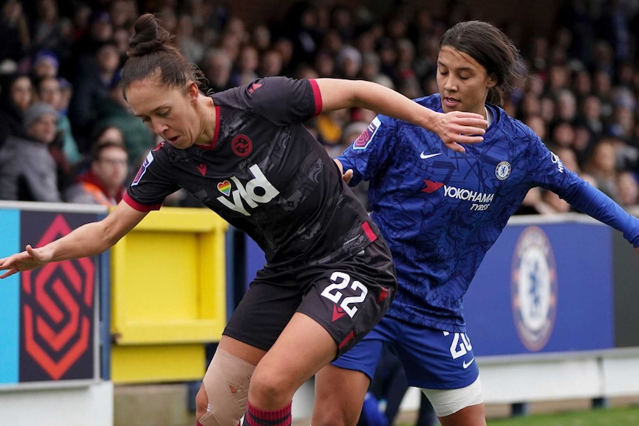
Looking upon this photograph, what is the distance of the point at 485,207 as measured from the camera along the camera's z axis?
982cm

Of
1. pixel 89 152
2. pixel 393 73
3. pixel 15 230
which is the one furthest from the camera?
pixel 393 73

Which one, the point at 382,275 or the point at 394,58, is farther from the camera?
the point at 394,58

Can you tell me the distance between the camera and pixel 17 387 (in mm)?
13852

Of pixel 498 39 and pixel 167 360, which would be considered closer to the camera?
pixel 498 39

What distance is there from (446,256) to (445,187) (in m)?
0.38

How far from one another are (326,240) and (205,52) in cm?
1444

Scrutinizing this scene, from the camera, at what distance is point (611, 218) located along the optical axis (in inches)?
395

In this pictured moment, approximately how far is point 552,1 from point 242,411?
30620 mm

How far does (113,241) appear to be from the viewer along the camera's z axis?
9.34 m

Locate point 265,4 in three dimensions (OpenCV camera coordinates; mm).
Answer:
(-776, -2978, 30703)

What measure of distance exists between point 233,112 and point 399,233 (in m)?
1.50

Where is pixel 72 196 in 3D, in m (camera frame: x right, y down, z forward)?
(-1.86, -0.12, 16.20)

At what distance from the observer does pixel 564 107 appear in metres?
29.5

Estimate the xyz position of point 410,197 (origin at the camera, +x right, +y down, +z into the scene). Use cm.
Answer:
(41, -7, 978)

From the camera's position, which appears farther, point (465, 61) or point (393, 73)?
point (393, 73)

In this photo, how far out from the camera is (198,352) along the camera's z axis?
15672 millimetres

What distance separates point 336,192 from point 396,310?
112 cm

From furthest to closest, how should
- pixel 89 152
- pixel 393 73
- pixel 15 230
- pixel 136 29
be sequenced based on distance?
pixel 393 73 → pixel 89 152 → pixel 15 230 → pixel 136 29

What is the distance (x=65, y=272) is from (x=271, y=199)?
5981 millimetres

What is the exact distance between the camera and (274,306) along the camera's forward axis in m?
9.01

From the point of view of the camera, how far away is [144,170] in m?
9.05

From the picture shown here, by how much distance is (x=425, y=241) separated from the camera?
32.0 ft
